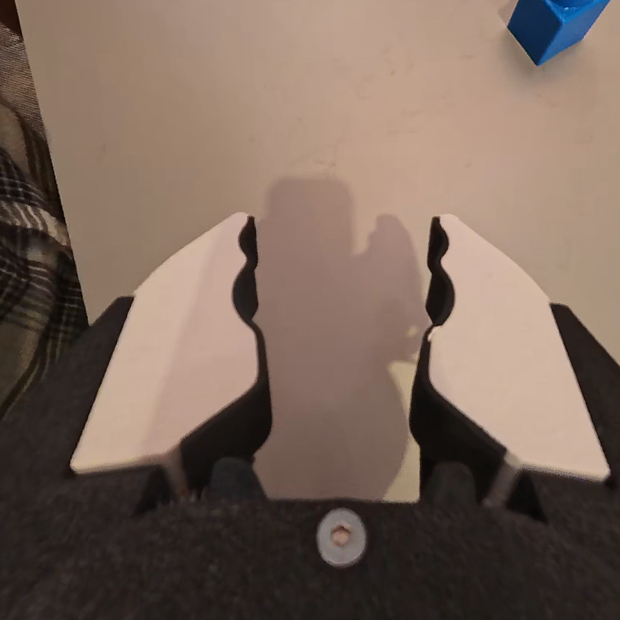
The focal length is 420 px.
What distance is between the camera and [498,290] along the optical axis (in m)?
0.091

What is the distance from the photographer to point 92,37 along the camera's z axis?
0.264 metres

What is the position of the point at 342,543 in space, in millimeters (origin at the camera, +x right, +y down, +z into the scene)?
(4, 28, 57)

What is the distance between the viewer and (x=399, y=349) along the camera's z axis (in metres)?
0.231

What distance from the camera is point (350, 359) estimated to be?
236mm

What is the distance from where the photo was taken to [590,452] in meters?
0.063

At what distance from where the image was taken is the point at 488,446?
0.215ft

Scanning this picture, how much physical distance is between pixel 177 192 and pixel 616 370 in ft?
0.791

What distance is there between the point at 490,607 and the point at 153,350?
0.210 feet

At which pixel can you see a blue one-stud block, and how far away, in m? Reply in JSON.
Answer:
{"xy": [559, 2], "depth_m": 0.174}

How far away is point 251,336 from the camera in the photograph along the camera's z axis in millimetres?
84

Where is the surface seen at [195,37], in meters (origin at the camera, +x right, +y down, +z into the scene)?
(-0.073, -0.177, 0.251)

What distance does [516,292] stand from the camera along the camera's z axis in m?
0.091
